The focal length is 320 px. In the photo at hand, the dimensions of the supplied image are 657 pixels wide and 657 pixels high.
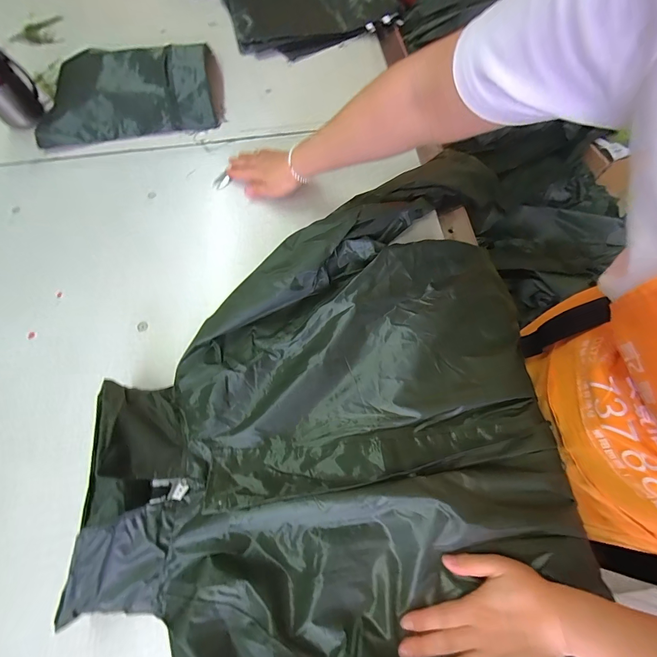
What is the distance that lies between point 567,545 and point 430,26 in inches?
59.23

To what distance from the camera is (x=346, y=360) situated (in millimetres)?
418

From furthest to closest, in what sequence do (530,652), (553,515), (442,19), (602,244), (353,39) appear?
(442,19) → (602,244) → (353,39) → (553,515) → (530,652)

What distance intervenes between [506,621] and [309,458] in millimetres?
241

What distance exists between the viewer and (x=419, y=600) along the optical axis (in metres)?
0.331

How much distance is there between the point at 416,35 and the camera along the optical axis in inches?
44.14

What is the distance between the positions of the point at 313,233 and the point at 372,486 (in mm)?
309

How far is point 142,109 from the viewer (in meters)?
0.585

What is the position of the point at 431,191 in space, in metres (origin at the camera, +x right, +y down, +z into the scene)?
(0.156, -0.206, 0.486)

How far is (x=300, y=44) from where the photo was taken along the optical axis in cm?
67.3

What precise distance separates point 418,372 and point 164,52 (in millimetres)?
741

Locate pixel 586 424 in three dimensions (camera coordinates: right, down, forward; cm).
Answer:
(27.4, 10.2, 34.2)

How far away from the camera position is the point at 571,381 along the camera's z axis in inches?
14.59

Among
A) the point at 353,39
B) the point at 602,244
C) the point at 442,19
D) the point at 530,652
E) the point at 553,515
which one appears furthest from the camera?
the point at 442,19

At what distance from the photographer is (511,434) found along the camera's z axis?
1.272 feet

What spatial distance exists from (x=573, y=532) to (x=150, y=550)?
44.7cm

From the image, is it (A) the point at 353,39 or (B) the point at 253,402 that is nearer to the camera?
(B) the point at 253,402

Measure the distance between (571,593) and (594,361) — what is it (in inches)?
8.75

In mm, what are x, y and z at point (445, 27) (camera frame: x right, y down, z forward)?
(408, -1054, 1128)

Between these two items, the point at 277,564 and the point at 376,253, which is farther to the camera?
the point at 376,253

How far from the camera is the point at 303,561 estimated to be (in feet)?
1.123

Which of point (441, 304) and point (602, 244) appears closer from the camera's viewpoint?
point (441, 304)

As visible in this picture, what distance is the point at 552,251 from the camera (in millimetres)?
1016
